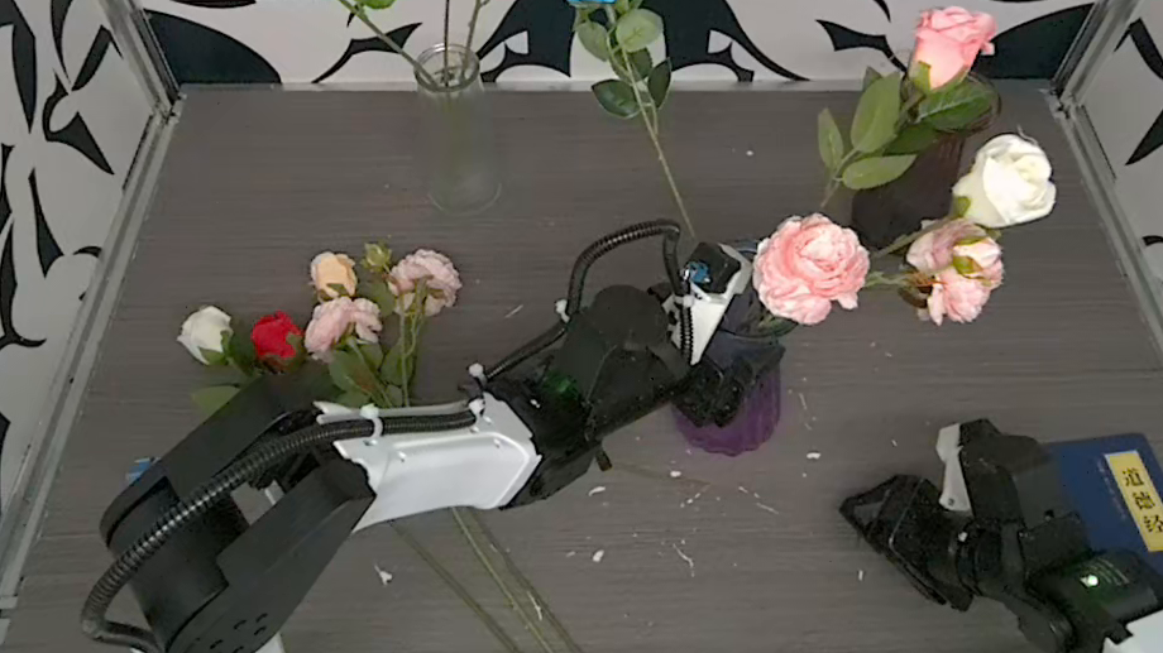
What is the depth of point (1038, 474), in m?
0.670
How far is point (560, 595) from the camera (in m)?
0.846
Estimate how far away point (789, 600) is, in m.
0.842
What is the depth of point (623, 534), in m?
0.880
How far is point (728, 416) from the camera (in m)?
0.778
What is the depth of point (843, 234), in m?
0.679
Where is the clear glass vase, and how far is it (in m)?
(463, 155), 1.112 m
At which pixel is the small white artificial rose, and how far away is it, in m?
(207, 332), 0.967 m
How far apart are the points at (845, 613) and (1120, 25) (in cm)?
80.0
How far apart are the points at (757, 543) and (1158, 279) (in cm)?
59.7
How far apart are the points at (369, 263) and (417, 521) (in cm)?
28.4
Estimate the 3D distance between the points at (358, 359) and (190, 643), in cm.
51.0
